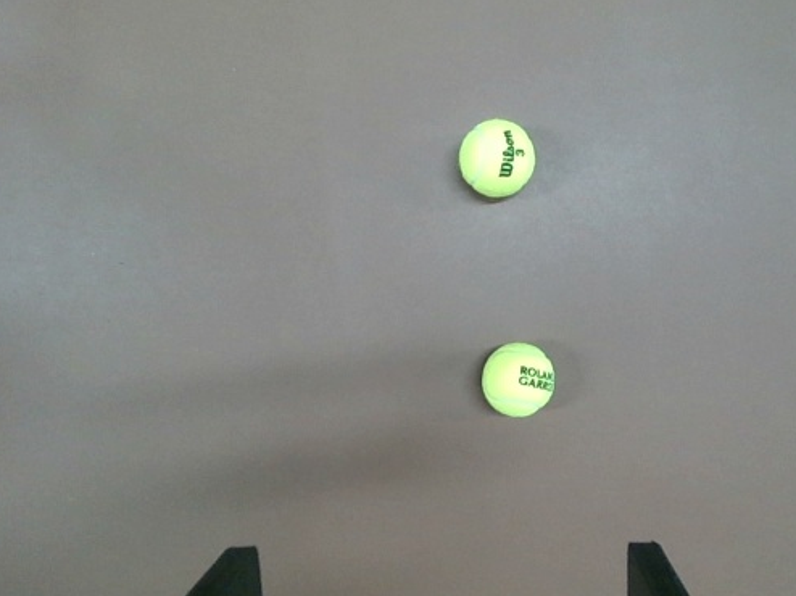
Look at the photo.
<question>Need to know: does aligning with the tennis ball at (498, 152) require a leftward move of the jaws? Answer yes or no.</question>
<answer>No</answer>
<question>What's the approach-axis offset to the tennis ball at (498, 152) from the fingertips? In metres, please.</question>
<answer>0.40</answer>
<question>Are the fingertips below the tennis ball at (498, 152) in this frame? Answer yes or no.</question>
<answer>Yes</answer>
